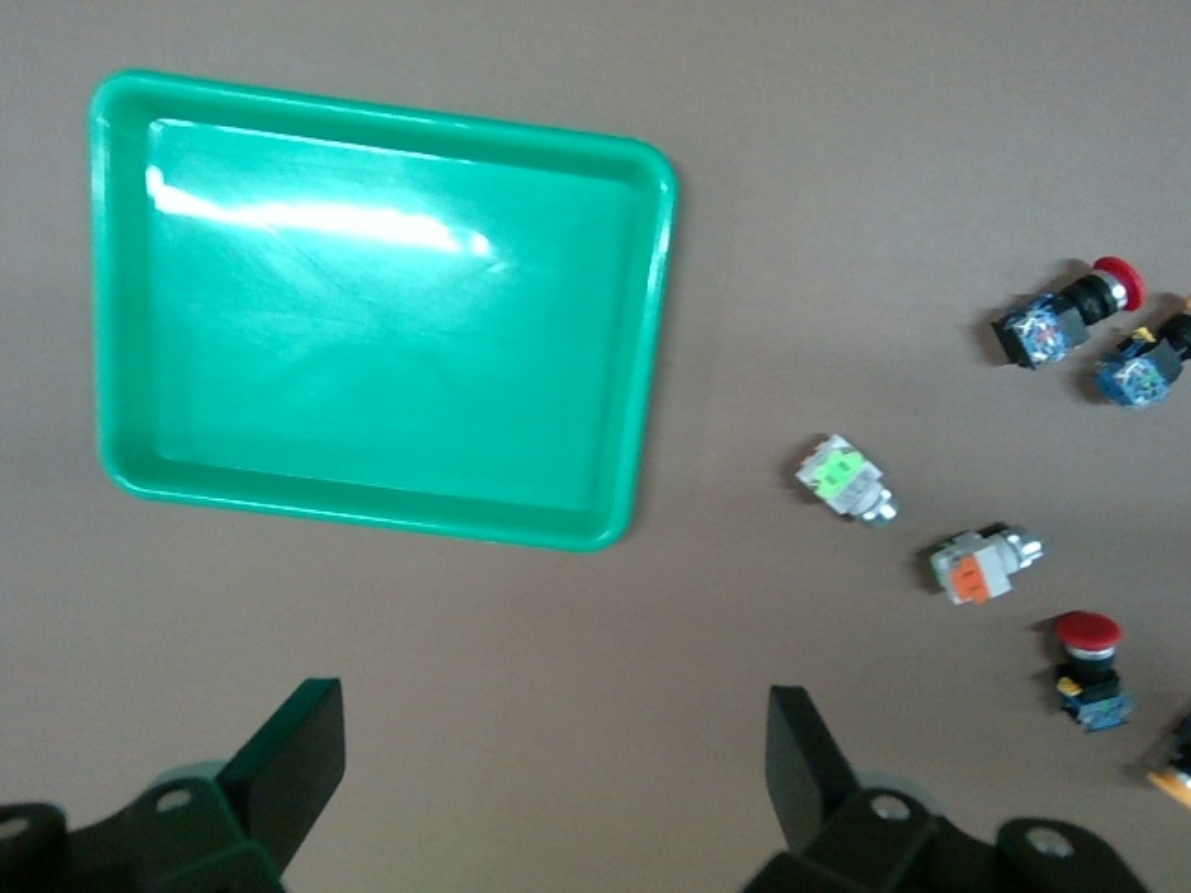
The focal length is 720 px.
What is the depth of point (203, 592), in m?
0.498
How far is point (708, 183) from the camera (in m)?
0.443
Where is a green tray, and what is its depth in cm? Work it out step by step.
Location: (374, 315)
Endpoints: (98, 278), (653, 354)
Size in pixels = sqrt((653 - 98)^2 + (354 - 278)^2) = 560 px
True size ≈ 33.7 cm
Depth = focal length * true size / size in pixels = 720 * 33.7 / 560 = 43.3 cm
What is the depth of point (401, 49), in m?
0.421
